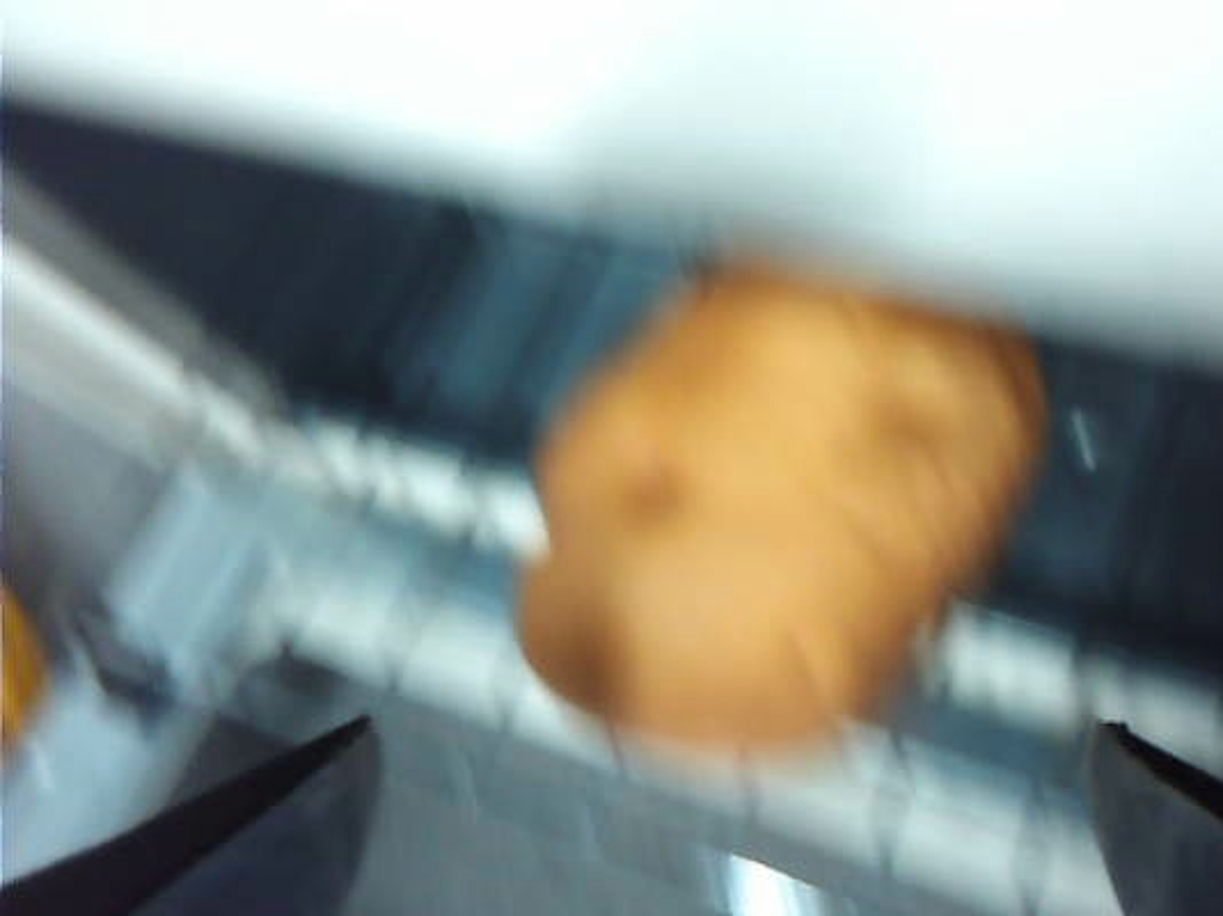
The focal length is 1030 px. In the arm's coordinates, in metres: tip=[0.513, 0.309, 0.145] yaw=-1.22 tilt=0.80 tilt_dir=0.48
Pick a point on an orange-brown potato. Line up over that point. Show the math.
Orange-brown potato: pixel (775, 486)
Where the gripper would land: (750, 745)
Gap right in the picture ≈ 0.005 m
Gap up in the picture ≈ 0.026 m
Picture right, in the arm's axes = (cos(yaw), sin(yaw)) = (cos(-1.22), sin(-1.22)) = (0.344, -0.939)
Picture up, in the arm's axes = (-sin(yaw), cos(yaw)) = (0.939, 0.344)
Move = gap right × picture right + gap up × picture up = 0.005 × (0.344, -0.939) + 0.026 × (0.939, 0.344) = (0.026, 0.004) m
New position = tip + move = (0.513, 0.309) + (0.026, 0.004) = (0.539, 0.313) m
Distance to move = √(0.026² + 0.004²) = 0.026 m
Lined up already (within 0.02 m)? 0.026 ≥ 0.02, so no
